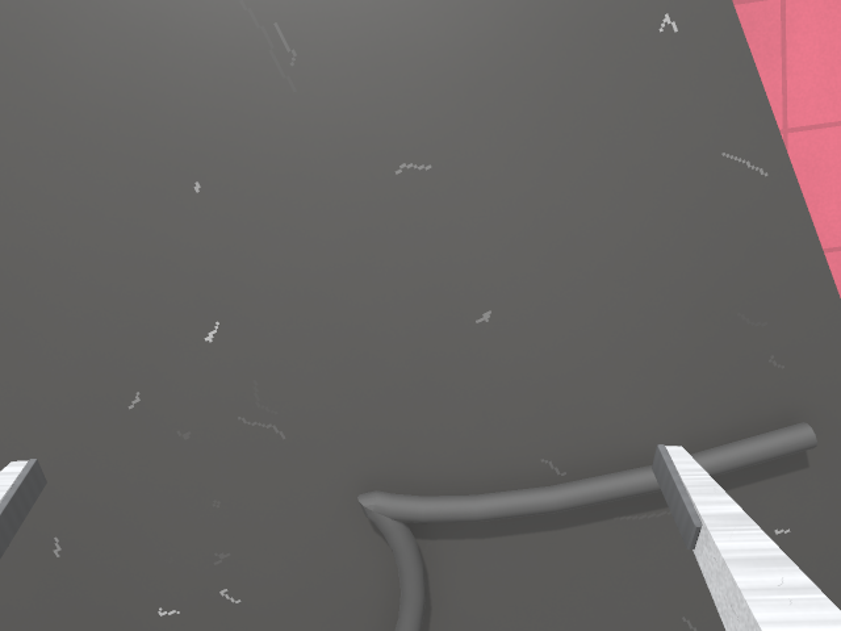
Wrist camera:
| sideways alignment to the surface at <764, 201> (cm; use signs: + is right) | 9.6 |
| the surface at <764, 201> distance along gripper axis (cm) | 7.5 |
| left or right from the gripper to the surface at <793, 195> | right |
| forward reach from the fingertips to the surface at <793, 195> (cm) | 7.6 |
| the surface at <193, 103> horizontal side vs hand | left |
